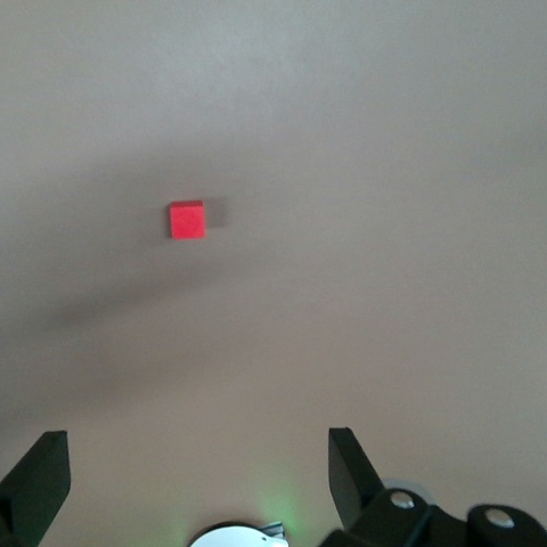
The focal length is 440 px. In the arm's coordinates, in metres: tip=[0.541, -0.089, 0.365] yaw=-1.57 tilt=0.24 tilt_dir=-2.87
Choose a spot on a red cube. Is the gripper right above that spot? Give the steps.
Red cube: pixel (186, 213)
Spot straight below the gripper: (194, 225)
Error right in the picture ≈ -0.009 m
Error up in the picture ≈ 0.013 m
Picture right, in the arm's axes = (cos(yaw), sin(yaw)) = (cos(-1.57), sin(-1.57)) = (0.001, -1.000)
Picture up, in the arm's axes = (-sin(yaw), cos(yaw)) = (1.000, 0.001)
Move = error right × picture right + error up × picture up = -0.009 × (0.001, -1.000) + 0.013 × (1.000, 0.001) = (0.013, 0.009) m
Goal = tip + move = (0.541, -0.089) + (0.013, 0.009) = (0.554, -0.080) m
Length of the move = √(0.013² + 0.009²) = 0.016 m
Lined up (within 0.02 m)? 0.016 < 0.02, so yes
